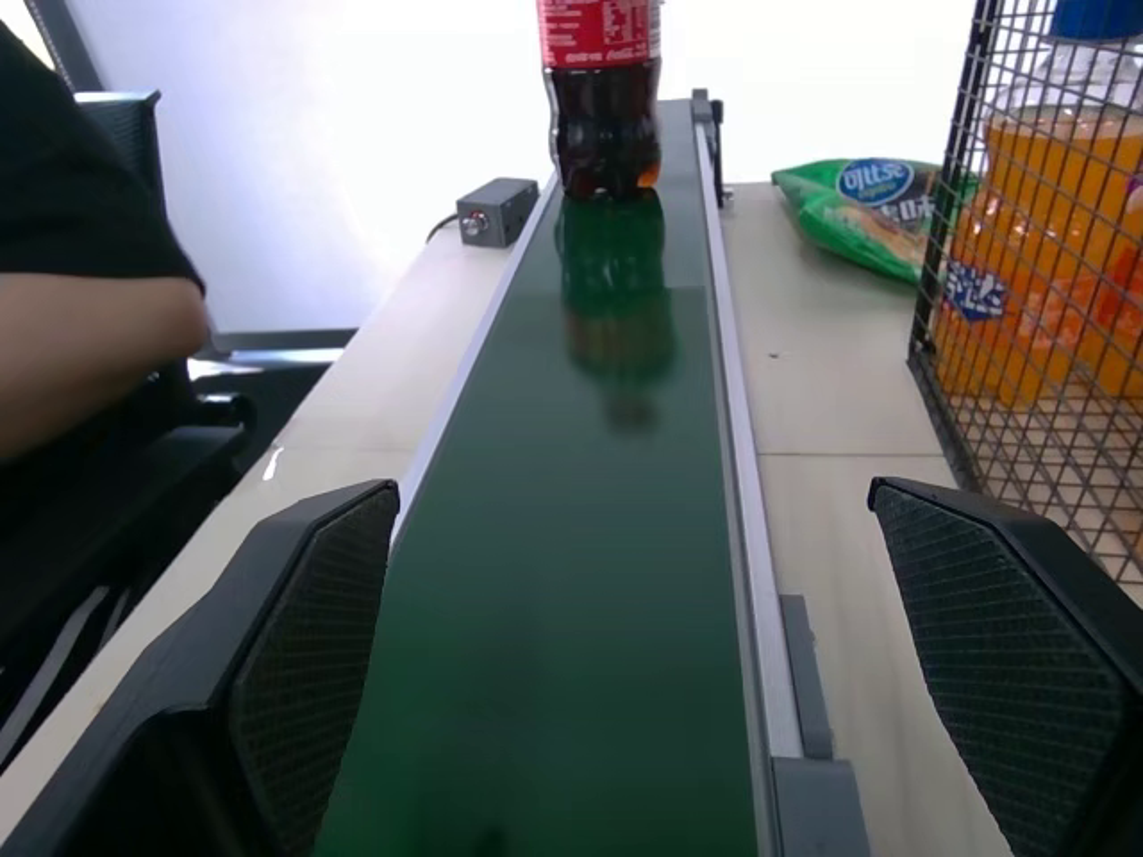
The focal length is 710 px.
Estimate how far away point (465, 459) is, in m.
0.201
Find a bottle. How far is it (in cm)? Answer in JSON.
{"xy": [597, 43], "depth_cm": 32.5}
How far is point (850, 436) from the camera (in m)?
0.300
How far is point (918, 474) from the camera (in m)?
0.278
